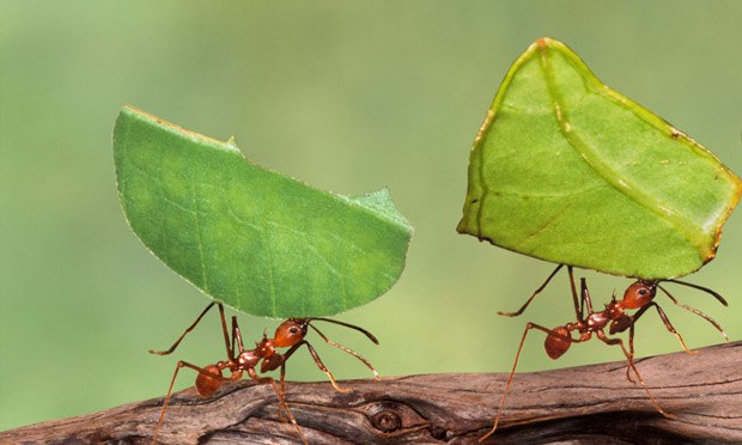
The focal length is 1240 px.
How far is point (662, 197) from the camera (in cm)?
7.4
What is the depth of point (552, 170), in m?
0.073
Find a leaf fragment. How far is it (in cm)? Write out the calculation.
Position in the image: (253, 224)
Opposite edges: (116, 166), (391, 284)
Size in the image = sqrt((391 - 116)^2 + (284 - 166)^2) = 299 px
Physical size ≈ 1.8 cm
Depth = focal length * physical size / size in the image = 1240 * 1.8 / 299 = 7.5 cm
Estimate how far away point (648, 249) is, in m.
0.075
